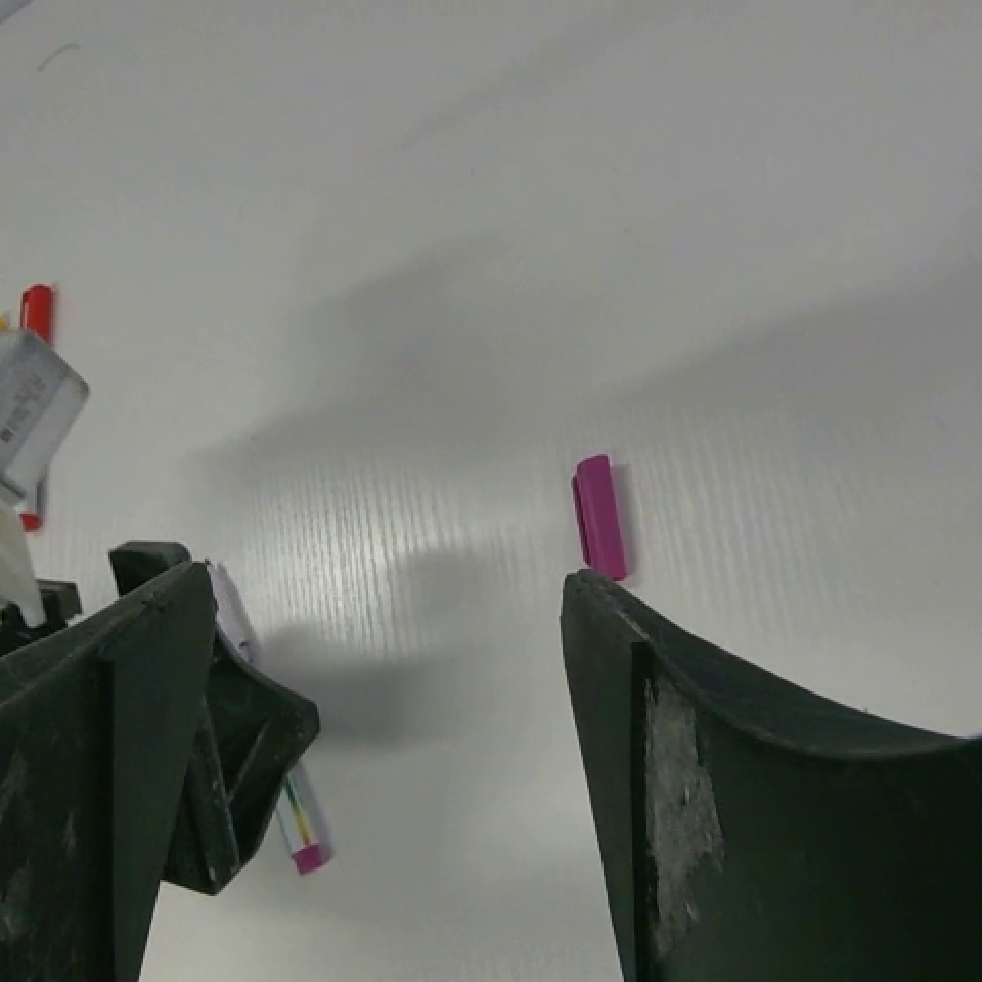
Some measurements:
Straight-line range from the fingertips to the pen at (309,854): 0.186 m.
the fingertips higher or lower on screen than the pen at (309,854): Higher.
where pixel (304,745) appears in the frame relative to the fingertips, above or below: Below.
